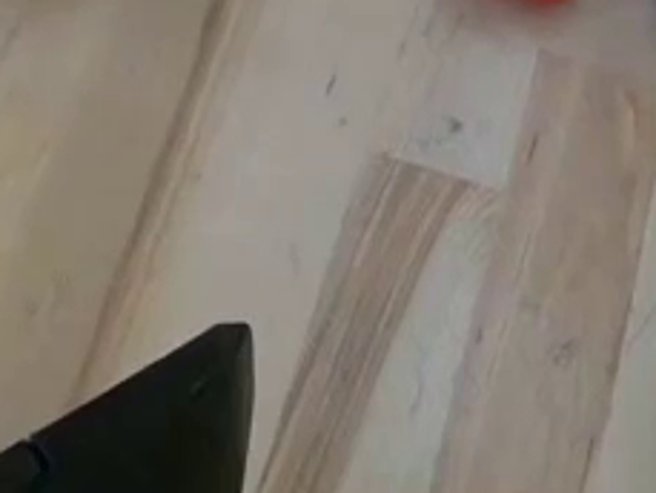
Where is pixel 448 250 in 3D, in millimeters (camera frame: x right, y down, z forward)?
(35, 1, 268)

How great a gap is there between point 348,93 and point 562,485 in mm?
129

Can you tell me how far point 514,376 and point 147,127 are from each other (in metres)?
0.130

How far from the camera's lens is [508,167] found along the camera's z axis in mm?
275

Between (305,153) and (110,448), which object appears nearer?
(110,448)

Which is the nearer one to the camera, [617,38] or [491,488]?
[491,488]

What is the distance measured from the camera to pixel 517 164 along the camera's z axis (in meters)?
0.275

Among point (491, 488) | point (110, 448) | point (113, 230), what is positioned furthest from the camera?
point (113, 230)

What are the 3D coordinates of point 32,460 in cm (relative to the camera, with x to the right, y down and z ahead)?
(-2.2, 1.6, 7.4)

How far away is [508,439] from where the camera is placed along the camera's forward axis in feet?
0.833

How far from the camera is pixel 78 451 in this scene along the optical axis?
0.247ft

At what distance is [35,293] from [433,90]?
0.426 feet

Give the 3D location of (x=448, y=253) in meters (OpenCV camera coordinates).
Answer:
(0.035, 0.002, 0.268)

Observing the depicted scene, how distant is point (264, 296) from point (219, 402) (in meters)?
0.173

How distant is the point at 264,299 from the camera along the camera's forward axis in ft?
0.871

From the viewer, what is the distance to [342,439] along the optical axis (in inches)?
10.03

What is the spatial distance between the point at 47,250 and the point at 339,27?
11.0 centimetres

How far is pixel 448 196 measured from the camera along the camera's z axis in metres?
0.273

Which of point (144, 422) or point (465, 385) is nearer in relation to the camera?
point (144, 422)

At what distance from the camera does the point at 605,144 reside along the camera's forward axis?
27.6 cm

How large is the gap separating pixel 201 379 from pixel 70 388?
181 mm

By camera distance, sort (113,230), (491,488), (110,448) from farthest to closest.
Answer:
(113,230) → (491,488) → (110,448)

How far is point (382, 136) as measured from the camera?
0.913 feet
